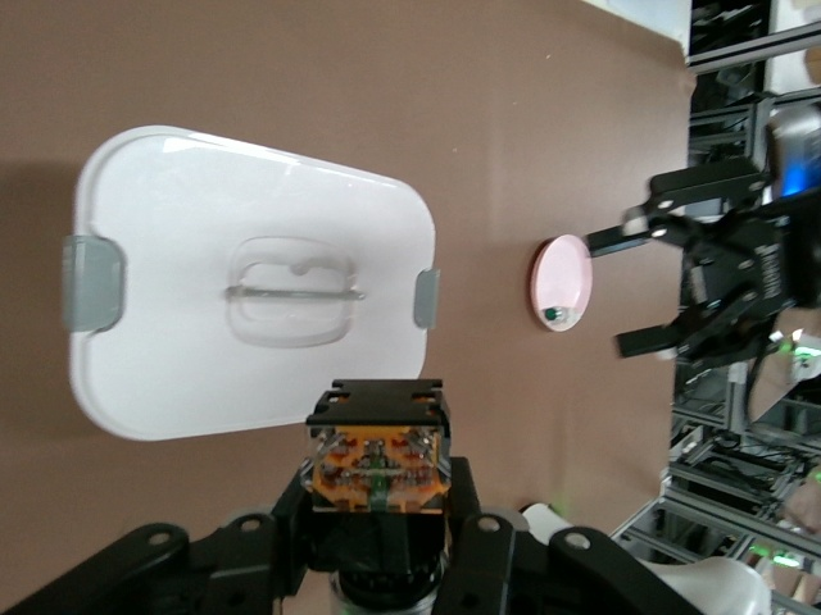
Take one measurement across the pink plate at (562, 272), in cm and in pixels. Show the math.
Physical size ≈ 18.1 cm
Edges: (561, 236), (561, 331)
Apparent size = 331 − 236 = 95 px
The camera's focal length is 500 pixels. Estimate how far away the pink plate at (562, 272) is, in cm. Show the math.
Distance = focal length × physical size / apparent size = 500 × 18.1 / 95 = 95.3 cm
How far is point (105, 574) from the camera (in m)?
0.10
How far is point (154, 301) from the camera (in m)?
0.36
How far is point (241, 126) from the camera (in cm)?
53.7
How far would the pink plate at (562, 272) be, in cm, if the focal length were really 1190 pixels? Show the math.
Distance = focal length × physical size / apparent size = 1190 × 18.1 / 95 = 226.7 cm
